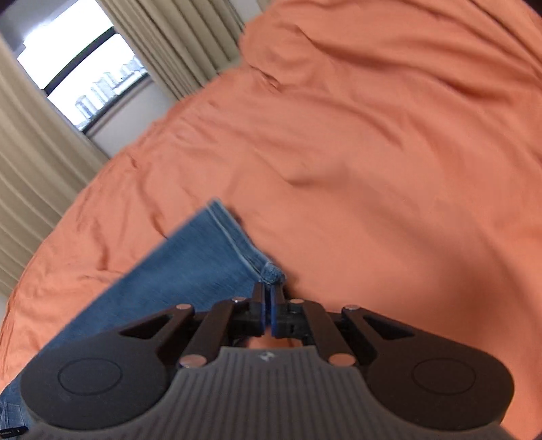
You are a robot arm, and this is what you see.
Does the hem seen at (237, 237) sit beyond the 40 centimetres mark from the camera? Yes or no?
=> no
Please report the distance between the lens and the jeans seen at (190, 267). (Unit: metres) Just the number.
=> 0.215
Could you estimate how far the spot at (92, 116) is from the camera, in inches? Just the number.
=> 43.9
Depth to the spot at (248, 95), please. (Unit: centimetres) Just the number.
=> 37.5
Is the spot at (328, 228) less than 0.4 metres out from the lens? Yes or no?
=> yes
